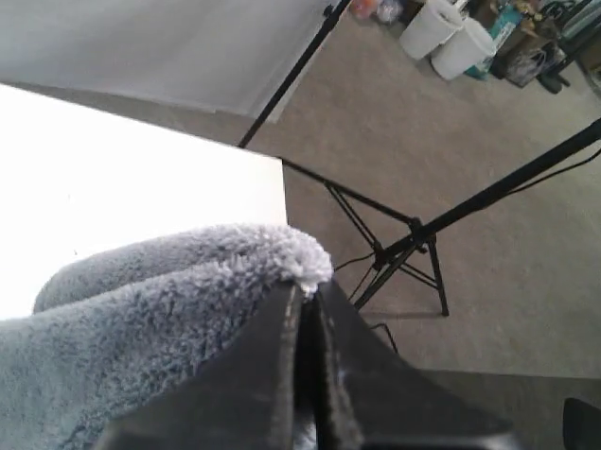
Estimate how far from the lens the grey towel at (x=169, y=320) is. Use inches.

4.6

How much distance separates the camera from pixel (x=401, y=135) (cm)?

205.6

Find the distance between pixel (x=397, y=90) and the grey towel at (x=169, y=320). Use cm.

227.7

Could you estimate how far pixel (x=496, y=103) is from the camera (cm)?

278.0

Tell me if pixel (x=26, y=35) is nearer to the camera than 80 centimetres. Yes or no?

no

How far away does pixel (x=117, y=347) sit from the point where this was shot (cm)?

12.0

